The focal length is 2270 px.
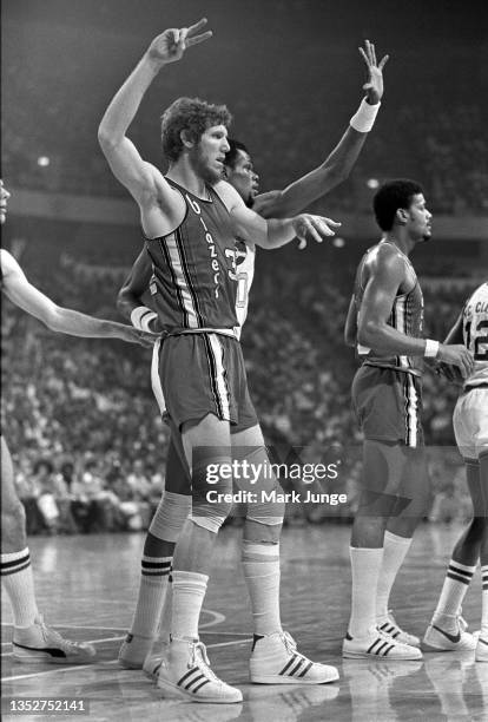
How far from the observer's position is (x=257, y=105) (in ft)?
196

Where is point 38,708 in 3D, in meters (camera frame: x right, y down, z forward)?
(-0.74, 1.25, 8.20)

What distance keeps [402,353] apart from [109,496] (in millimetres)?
24024

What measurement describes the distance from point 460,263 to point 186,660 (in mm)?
50497

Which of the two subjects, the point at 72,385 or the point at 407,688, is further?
the point at 72,385

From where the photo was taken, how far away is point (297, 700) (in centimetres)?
862

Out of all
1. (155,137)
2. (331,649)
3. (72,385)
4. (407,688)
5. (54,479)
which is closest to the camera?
(407,688)

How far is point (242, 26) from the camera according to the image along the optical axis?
2341 inches

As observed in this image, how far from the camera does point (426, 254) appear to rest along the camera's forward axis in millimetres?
59125

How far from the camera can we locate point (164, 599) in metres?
10.7

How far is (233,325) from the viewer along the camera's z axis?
962 centimetres

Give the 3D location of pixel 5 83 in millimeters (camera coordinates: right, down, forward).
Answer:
(-5845, -6798, 55562)

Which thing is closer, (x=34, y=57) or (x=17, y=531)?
(x=17, y=531)

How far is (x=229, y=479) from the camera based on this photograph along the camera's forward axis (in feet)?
29.5

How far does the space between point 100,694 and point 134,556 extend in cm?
1594

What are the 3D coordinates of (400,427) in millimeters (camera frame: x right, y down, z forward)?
(787, 335, 11430)

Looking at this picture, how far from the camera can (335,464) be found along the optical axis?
11.2 meters

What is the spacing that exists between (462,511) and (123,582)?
21.7 metres

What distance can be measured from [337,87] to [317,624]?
4832cm

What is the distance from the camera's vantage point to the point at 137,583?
60.1 feet

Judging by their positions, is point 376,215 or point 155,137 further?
point 155,137

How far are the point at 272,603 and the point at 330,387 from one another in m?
40.2

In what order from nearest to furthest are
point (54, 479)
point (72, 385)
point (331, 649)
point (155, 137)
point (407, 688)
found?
point (407, 688)
point (331, 649)
point (54, 479)
point (72, 385)
point (155, 137)
